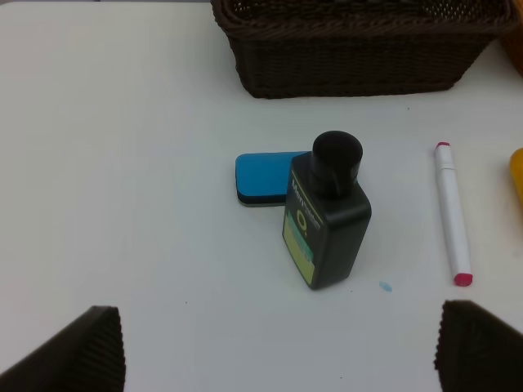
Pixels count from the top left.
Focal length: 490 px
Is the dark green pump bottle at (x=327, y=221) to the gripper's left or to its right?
Right
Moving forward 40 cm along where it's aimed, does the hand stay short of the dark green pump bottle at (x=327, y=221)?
No
